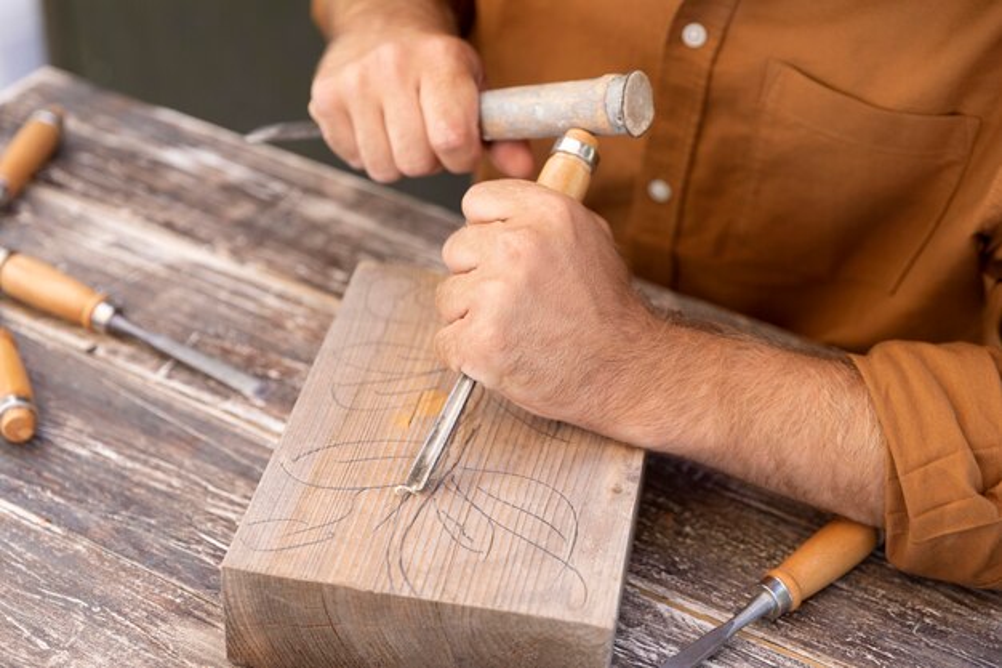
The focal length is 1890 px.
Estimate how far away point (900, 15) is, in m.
1.08
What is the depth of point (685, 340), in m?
0.98
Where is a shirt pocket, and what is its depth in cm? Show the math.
Location: (842, 185)
Edges: (737, 223), (970, 143)
Span in the image = sqrt((970 - 737)^2 + (223 - 143)^2) = 246 px
Physical span: about 15.0 cm
Distance = focal length * physical span / span in the image = 1890 * 15.0 / 246 = 115.2 cm
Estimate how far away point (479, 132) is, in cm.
105.5
